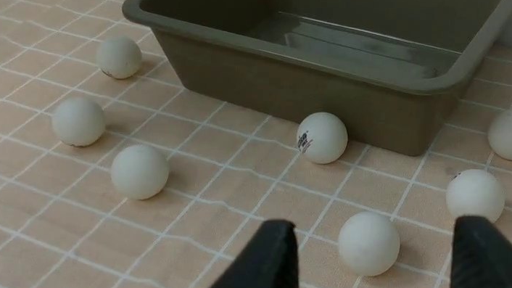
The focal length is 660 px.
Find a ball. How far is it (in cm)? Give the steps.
Pixel: (369, 238)
Endpoints: (358, 274), (378, 214)
Size in the image = sqrt((378 - 358)^2 + (274 - 214)^2) = 63 px
Physical size: about 4.0 cm
Depth = focal length * physical size / size in the image = 660 * 4.0 / 63 = 41.9 cm
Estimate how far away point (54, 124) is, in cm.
53.7
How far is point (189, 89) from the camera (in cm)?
60.9
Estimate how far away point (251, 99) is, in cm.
57.1
